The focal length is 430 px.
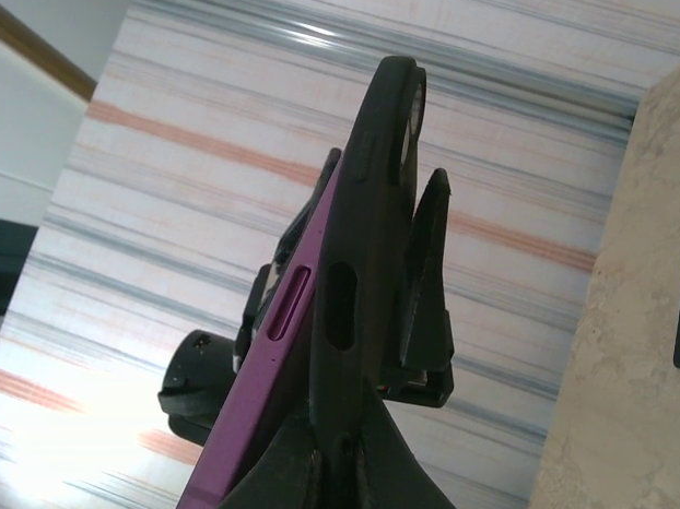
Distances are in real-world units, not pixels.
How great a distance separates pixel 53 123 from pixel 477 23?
2.075m

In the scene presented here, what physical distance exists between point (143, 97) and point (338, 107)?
1.215 feet

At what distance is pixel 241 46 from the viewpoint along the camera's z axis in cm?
80.1

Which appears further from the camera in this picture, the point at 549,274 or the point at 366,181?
the point at 549,274

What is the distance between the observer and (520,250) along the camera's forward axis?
734mm

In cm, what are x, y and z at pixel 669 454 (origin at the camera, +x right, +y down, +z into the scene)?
(31.2, 19.0, 40.9)

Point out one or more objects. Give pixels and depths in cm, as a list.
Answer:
- phone (264,380): 9.0 cm

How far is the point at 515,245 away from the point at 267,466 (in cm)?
74.1

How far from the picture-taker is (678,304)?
0.461m

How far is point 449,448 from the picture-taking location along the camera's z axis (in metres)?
0.710

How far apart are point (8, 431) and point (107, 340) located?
0.771 ft

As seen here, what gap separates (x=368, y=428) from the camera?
2.95 inches

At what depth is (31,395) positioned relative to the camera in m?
0.754

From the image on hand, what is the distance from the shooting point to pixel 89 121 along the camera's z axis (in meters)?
0.806

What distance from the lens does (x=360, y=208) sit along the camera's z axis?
95mm

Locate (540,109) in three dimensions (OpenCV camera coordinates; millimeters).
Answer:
(349, -252, 748)

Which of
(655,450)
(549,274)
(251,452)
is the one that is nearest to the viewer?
(251,452)

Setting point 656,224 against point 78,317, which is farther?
point 78,317
